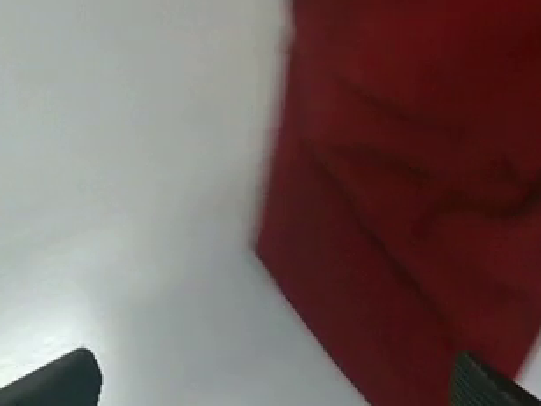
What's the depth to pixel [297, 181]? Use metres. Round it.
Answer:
It's 0.31 metres away.
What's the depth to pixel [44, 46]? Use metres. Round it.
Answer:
It's 0.31 metres away.
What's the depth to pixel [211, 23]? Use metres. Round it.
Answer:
It's 0.32 metres away.
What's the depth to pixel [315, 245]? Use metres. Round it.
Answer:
It's 0.31 metres away.
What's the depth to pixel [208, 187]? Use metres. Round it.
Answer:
It's 0.31 metres away.
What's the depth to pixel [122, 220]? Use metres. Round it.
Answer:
It's 0.30 metres away.
